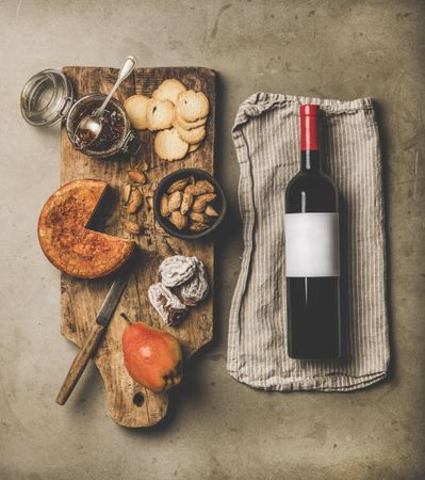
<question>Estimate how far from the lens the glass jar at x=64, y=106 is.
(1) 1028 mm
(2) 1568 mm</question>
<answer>(1) 1028 mm</answer>
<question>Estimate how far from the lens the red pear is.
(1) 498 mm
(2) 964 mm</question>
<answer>(2) 964 mm</answer>
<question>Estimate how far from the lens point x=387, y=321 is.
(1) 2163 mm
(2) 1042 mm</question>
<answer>(2) 1042 mm</answer>
